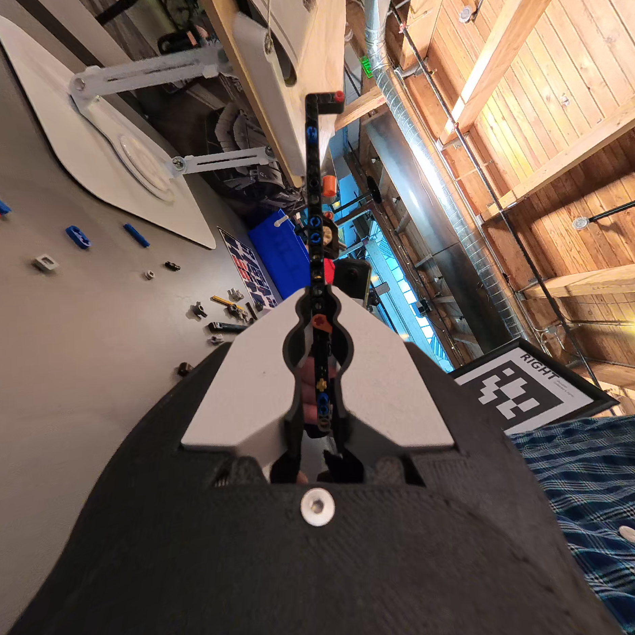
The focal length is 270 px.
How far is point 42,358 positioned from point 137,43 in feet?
14.005

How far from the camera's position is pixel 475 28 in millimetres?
3004

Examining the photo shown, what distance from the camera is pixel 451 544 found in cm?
4.4

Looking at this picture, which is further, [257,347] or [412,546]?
[257,347]

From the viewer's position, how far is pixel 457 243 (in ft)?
13.827

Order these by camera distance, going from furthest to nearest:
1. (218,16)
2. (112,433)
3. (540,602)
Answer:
(218,16), (112,433), (540,602)

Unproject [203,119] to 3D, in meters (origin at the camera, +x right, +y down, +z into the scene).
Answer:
(-0.187, -0.325, 0.450)

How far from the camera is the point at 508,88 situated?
299.8 centimetres

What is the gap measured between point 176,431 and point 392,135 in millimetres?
5447

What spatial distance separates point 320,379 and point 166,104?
19.80 inches

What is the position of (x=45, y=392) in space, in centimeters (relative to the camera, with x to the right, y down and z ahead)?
(-12.7, 3.5, 12.8)

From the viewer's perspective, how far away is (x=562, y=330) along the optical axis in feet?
12.198

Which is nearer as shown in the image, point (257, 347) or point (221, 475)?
point (221, 475)

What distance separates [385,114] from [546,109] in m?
2.478

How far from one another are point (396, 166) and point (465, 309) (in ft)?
8.327

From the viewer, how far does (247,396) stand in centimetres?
7.5

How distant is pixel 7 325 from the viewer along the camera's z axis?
0.127m

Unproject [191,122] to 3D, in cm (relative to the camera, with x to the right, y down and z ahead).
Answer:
(-20.6, -31.8, 44.7)

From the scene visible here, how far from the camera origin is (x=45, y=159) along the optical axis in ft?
0.645

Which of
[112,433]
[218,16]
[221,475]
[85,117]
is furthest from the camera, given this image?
[85,117]

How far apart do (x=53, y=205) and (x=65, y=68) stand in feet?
0.662

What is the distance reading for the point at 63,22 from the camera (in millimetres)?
319

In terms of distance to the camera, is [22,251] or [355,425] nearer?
[355,425]
